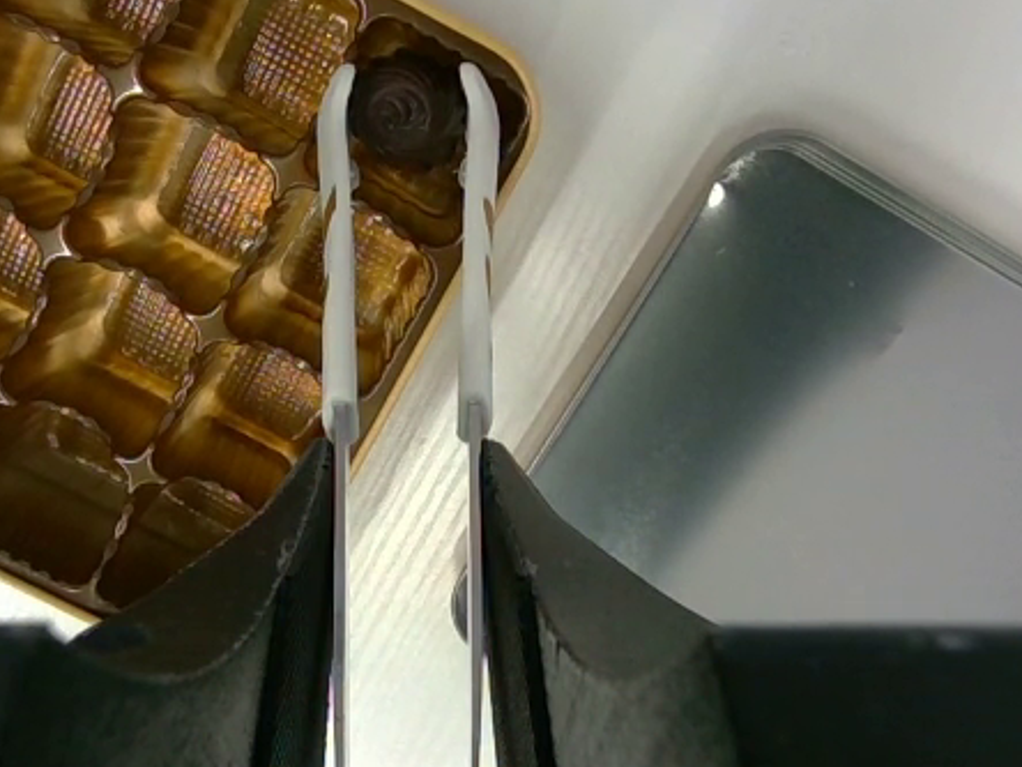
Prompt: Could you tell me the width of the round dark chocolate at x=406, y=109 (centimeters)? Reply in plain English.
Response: The round dark chocolate at x=406, y=109 is approximately 2.7 cm in width.

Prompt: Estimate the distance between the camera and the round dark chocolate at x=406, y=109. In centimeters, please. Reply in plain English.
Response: The estimated depth of the round dark chocolate at x=406, y=109 from the camera is 20.5 cm.

